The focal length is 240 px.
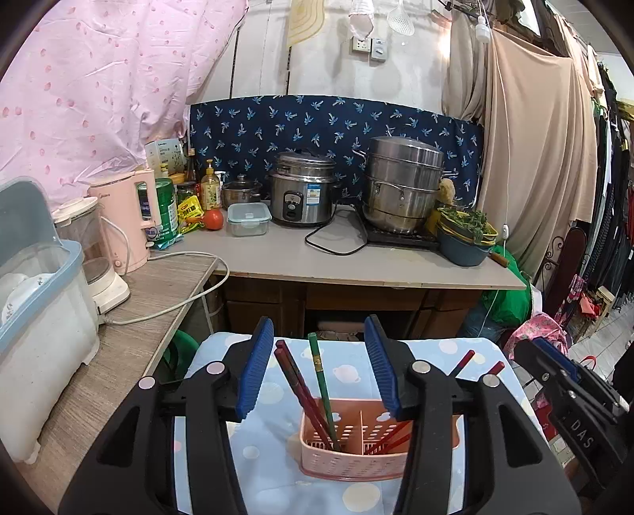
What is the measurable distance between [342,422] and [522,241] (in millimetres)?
1429

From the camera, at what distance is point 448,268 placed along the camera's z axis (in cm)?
73.5

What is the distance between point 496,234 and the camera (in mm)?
693

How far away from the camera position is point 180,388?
0.068m

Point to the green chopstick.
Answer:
(323,390)

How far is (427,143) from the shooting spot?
100.0 cm

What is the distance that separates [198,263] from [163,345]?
27.8 centimetres

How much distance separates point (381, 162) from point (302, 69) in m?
0.685

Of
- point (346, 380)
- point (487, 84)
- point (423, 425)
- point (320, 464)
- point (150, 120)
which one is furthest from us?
point (487, 84)

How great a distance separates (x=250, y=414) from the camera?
318 millimetres

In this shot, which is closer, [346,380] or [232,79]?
[346,380]

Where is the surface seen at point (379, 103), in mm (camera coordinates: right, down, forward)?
(273, -688, 910)

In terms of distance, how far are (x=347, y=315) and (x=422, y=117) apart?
1024 mm

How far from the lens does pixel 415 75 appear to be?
3.031 ft

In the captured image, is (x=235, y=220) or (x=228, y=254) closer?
(x=228, y=254)

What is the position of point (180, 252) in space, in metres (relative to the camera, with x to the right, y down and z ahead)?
(-0.383, -0.013, 0.604)

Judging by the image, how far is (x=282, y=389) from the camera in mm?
369

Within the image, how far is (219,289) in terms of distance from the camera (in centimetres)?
80.2

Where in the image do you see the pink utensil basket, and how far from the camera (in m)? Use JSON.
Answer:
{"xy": [349, 460], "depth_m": 0.173}
